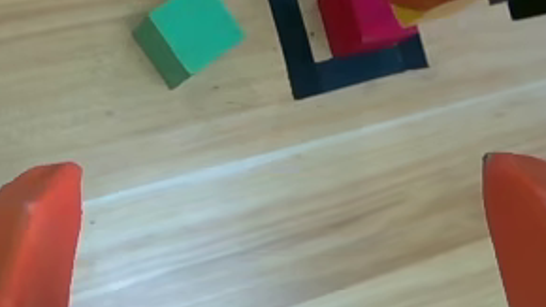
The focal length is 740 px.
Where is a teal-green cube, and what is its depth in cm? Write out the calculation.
Location: (189, 32)
Edge pixels: (149, 58), (227, 6)
Apparent size = √((227 - 149)² + (58 - 6)²) = 94 px
Actual size ≈ 5.3 cm
Depth = focal length · actual size / apparent size = 740 · 5.3 / 94 = 41.7 cm
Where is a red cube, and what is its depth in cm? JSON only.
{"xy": [356, 14], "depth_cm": 43.2}
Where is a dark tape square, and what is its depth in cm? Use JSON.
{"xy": [289, 17], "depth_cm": 46.2}
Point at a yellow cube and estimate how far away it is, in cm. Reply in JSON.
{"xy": [407, 14], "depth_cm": 39.7}
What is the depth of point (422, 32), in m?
0.494
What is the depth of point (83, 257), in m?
0.402
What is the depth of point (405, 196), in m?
0.474
